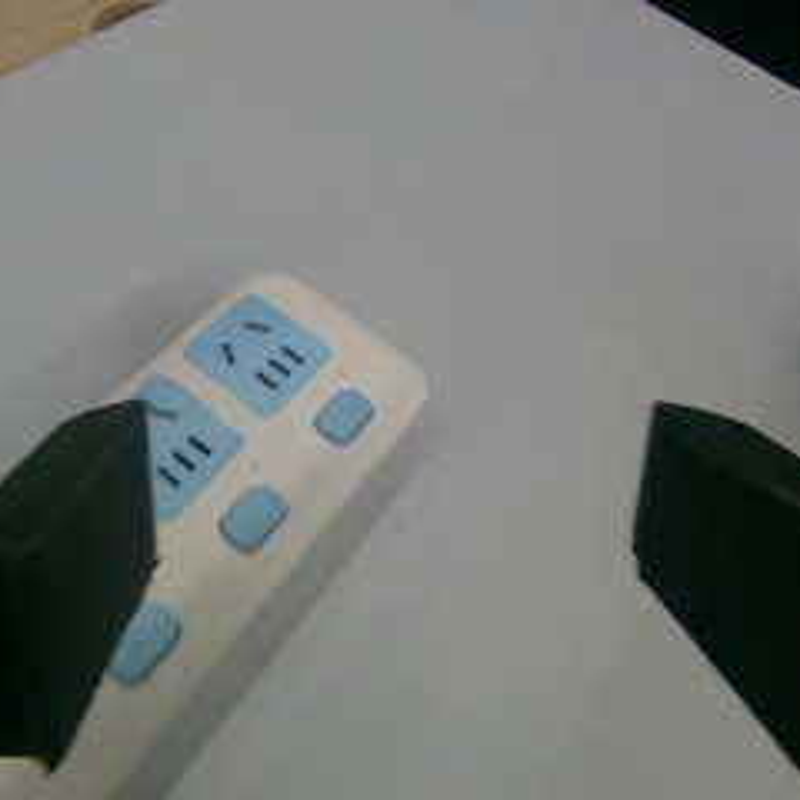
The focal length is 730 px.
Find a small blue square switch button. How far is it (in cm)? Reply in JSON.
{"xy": [258, 511], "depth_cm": 19.6}
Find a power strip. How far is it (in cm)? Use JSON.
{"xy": [285, 395], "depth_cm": 21.6}
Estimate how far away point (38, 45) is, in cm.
33.3
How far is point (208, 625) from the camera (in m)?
0.180
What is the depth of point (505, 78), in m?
0.374
